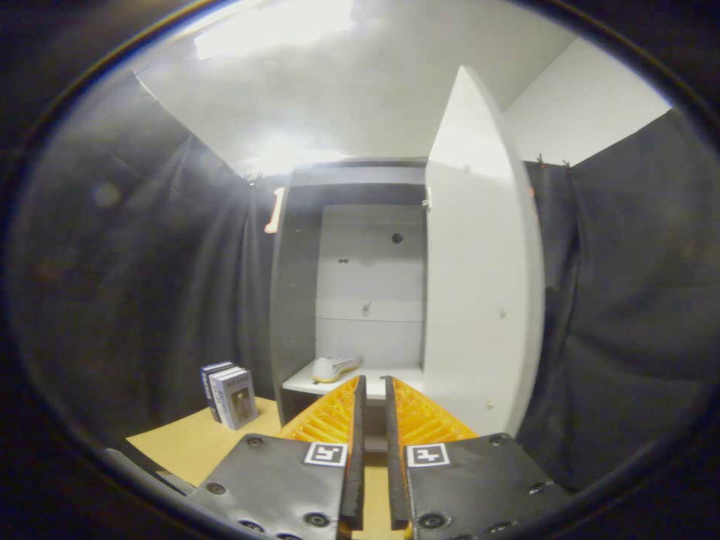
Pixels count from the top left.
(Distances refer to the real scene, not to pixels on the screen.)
Query: Now find how far the point at (229,253) is from the point at (340,174).
Result: 31.7 in.
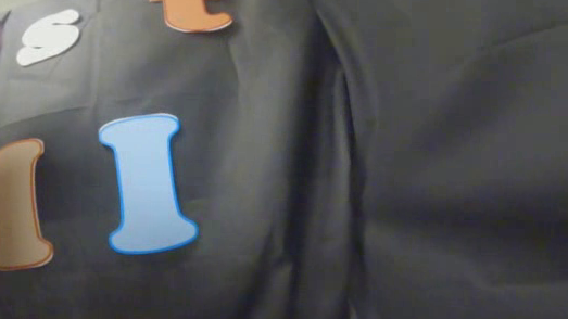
Query: Now find how far the point at (106,34) is from the point at (130,13).
Result: 3.9 in.
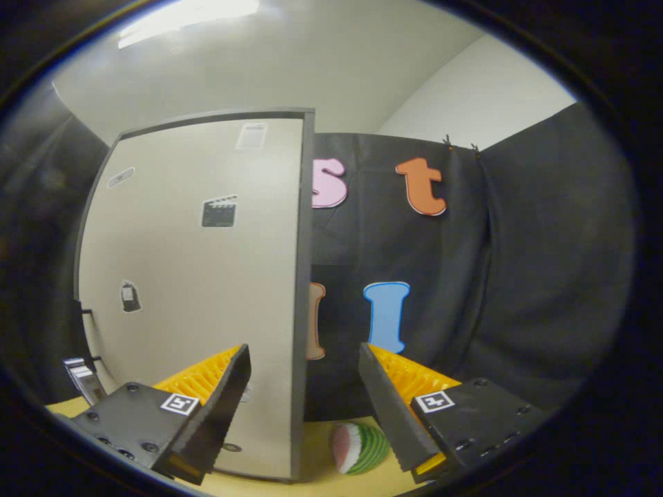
Query: Now find how far the point at (419,144) is from the point at (264,326).
Result: 37.9 in.
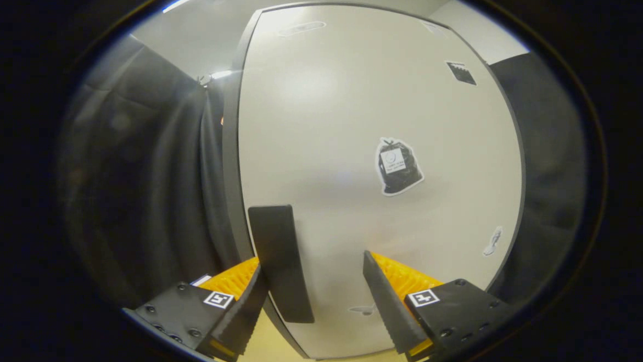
Query: Now find how far the point at (197,231) is from the point at (194,173).
Result: 9.9 in.
